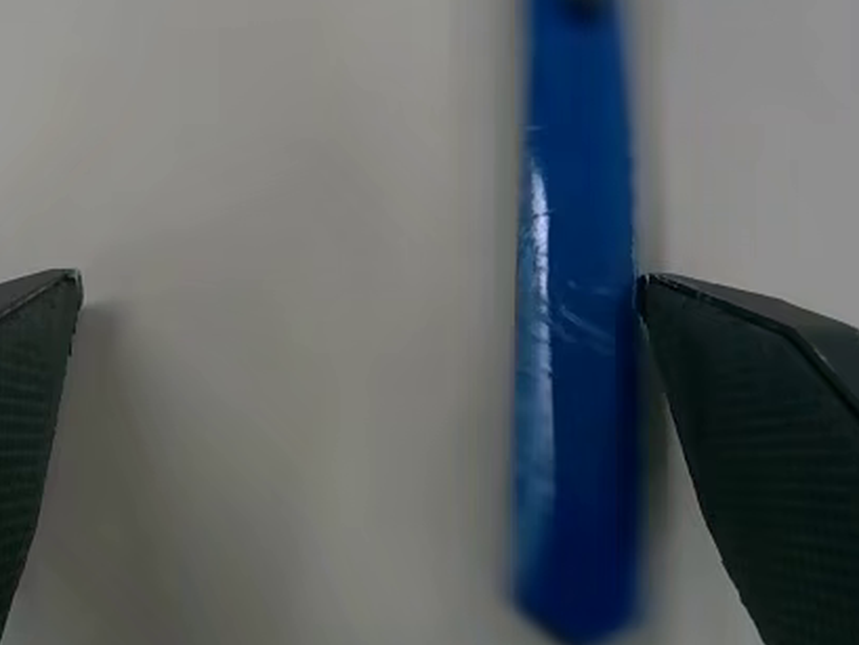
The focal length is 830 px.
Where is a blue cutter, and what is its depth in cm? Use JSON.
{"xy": [574, 290], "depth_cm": 9.9}
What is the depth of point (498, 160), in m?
0.108
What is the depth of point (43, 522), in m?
0.092
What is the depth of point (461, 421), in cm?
9.9
